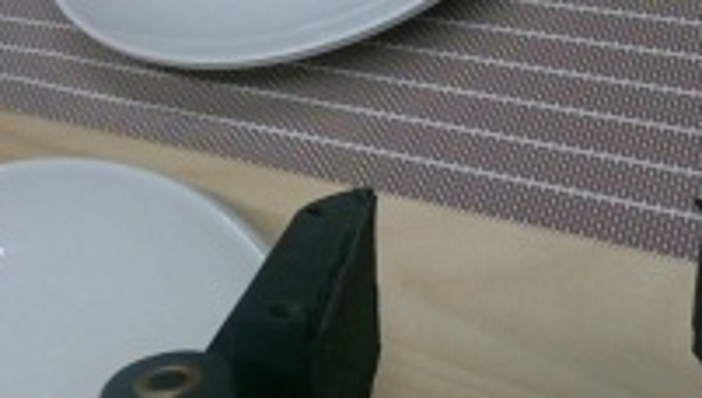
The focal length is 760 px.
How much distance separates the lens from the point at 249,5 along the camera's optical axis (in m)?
0.264

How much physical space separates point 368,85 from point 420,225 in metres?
0.054

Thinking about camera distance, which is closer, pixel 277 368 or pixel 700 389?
pixel 277 368

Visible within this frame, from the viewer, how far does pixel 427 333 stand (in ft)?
0.625

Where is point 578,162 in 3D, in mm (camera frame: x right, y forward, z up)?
(62, 200, 10)

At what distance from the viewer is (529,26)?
9.00 inches

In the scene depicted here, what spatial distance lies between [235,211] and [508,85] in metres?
0.088

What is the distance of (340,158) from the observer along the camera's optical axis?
22.6 centimetres

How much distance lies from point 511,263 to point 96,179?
0.116 metres

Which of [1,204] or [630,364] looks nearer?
[630,364]

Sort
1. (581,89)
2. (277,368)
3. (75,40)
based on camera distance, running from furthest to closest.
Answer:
(75,40) → (581,89) → (277,368)

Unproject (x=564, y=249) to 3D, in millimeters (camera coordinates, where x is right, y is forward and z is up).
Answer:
(55, 189, -13)

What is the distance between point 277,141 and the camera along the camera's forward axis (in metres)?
0.237

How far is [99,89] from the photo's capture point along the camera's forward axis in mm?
273

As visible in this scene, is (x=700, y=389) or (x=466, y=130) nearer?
(x=700, y=389)

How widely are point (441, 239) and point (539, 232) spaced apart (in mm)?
26

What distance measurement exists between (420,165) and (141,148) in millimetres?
93

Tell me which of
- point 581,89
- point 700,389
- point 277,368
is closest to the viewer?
point 277,368

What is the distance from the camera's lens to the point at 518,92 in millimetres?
218

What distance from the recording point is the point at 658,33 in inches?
8.34

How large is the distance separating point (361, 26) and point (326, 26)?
0.043 feet

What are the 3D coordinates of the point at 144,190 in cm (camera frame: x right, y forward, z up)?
(-5.4, 21.4, 0.2)

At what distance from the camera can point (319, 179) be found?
0.225 meters
